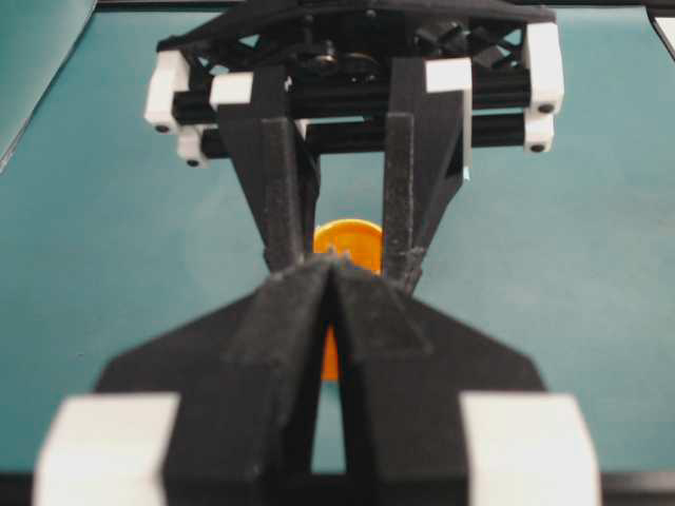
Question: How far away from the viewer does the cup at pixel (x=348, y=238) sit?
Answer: 16.4 inches

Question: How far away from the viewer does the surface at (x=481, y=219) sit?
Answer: 20.5 inches

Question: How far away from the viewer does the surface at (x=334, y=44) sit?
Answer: 8.5 inches

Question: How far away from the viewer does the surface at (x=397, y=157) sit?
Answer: 7.3 inches

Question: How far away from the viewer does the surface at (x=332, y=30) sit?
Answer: 8.4 inches

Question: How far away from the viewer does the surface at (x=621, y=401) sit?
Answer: 15.4 inches

